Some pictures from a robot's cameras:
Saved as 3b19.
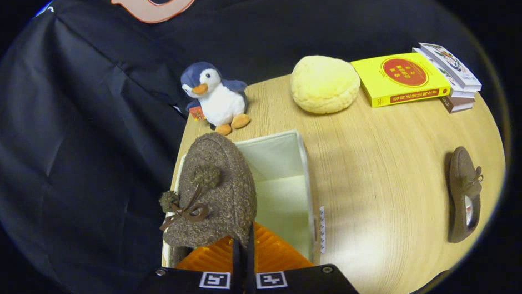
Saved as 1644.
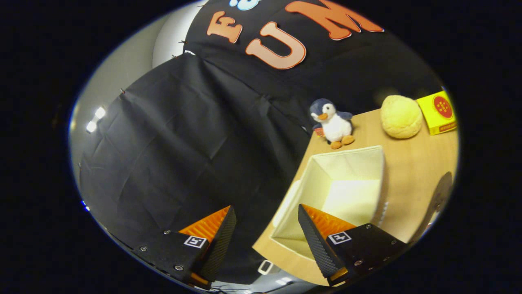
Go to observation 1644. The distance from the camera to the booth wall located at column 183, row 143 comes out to seven hundred thirteen millimetres.
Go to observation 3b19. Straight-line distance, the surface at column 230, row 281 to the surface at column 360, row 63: five hundred eighty-nine millimetres.
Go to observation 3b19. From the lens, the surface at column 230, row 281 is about fifty-nine millimetres away.
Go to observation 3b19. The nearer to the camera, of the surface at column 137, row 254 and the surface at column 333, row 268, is the surface at column 333, row 268.
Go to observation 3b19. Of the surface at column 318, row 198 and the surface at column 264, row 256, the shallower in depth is the surface at column 264, row 256.
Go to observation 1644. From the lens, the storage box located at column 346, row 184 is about three hundred thirty-five millimetres away.
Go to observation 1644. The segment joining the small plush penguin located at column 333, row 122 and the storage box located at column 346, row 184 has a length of two hundred sixty-six millimetres.
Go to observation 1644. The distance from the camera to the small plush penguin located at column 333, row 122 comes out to four hundred fifty-four millimetres.
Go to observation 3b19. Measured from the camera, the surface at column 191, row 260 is eighty-one millimetres away.
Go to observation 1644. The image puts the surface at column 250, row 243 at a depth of seven hundred fifty millimetres.
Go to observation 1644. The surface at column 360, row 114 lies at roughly four hundred ninety-three millimetres from the camera.
